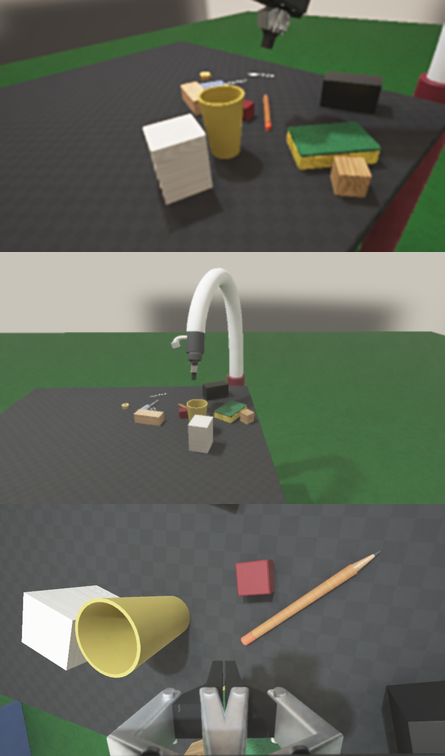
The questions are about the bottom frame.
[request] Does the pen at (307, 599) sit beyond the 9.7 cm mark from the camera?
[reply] Yes
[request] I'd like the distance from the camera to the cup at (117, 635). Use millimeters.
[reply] 240 mm
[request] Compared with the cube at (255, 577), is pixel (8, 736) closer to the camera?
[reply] No
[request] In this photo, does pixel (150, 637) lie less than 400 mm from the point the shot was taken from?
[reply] Yes
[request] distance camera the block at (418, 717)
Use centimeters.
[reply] 17.3 cm
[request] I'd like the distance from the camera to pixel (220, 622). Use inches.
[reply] 10.5 in
